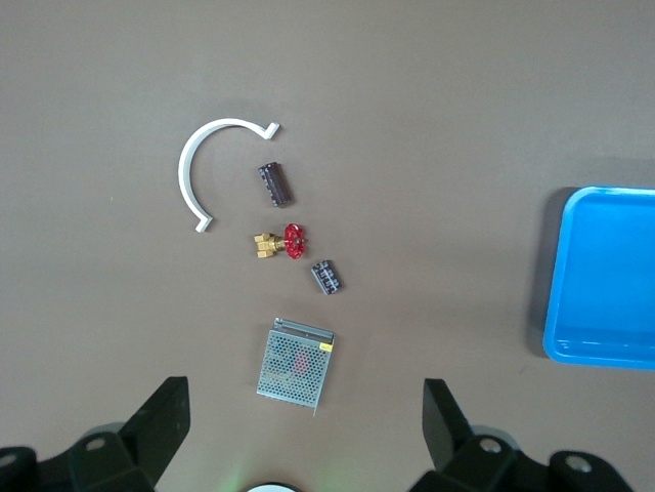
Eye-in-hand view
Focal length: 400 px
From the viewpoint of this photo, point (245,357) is 65.3 centimetres away.
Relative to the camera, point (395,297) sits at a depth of 62.0 centimetres.
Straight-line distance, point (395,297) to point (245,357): 26.5 centimetres.
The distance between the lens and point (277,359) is 60.8 centimetres.
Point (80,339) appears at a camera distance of 66.5 centimetres.
